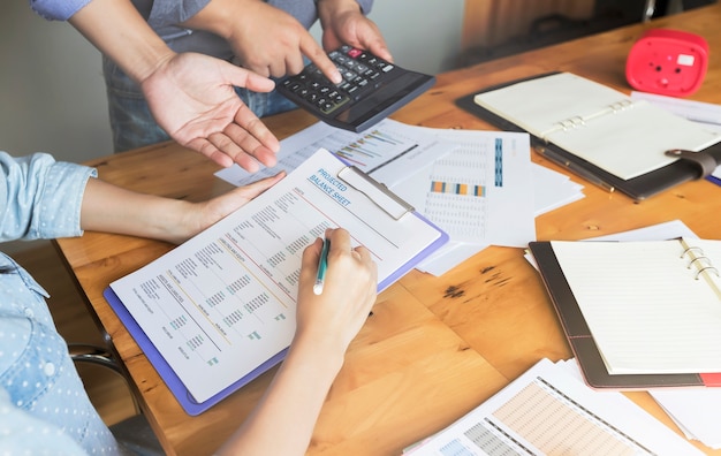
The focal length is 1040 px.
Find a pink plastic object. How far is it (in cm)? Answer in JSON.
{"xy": [667, 62], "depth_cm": 136.7}
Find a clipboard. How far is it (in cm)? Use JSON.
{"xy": [346, 177], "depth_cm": 108.7}
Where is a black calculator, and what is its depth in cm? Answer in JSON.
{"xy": [355, 89], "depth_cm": 124.1}
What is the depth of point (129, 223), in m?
1.09
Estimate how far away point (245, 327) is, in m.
0.96
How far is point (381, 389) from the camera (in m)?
0.92
